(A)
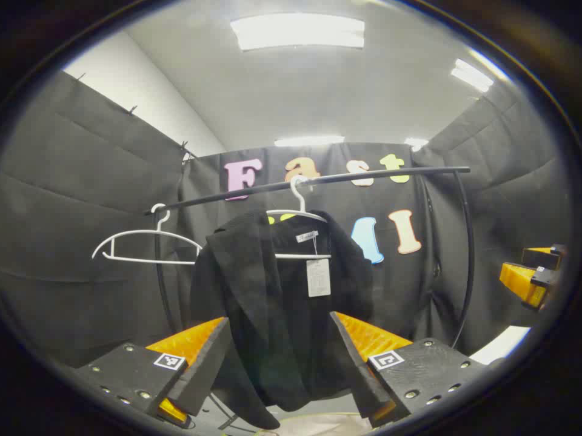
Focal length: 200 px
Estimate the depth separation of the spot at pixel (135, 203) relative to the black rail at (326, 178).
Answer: 43.0cm
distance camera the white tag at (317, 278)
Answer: 41.2cm
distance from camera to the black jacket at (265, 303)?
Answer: 26.2cm
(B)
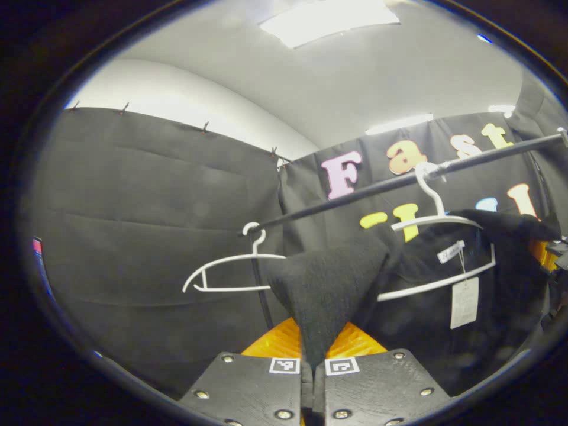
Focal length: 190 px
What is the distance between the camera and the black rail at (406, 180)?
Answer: 24.6cm
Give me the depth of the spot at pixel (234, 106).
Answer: 177.9cm
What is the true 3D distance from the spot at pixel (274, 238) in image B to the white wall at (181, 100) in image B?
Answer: 164.9cm
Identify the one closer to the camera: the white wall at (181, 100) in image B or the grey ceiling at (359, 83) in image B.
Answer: the white wall
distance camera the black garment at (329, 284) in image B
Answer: 12.9cm
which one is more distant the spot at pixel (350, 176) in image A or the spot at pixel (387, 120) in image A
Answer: the spot at pixel (387, 120) in image A
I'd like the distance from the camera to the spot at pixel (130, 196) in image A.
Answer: 82.6cm
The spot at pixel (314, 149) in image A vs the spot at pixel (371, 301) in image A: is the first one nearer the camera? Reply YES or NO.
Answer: NO
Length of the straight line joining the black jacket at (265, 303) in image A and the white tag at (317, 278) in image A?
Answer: 17.9cm
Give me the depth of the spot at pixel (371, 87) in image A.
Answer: 166.4cm
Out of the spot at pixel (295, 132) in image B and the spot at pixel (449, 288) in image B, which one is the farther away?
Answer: the spot at pixel (295, 132) in image B
